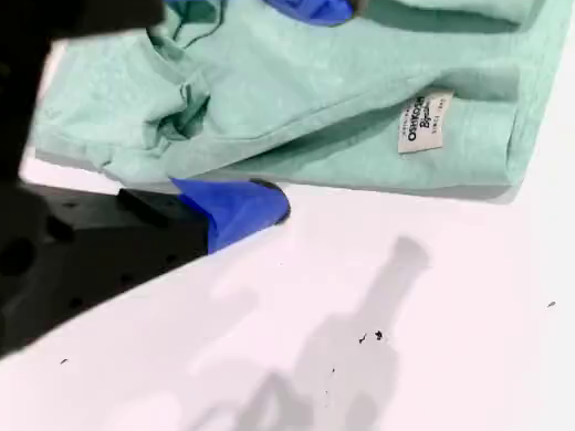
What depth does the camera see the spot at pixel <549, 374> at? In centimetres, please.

14.4

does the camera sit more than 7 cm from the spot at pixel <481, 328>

yes

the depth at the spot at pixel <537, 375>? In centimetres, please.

14.6

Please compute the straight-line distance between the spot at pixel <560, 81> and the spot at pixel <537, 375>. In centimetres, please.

11.0

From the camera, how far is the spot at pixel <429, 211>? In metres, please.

0.177

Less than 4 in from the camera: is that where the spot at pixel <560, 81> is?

no

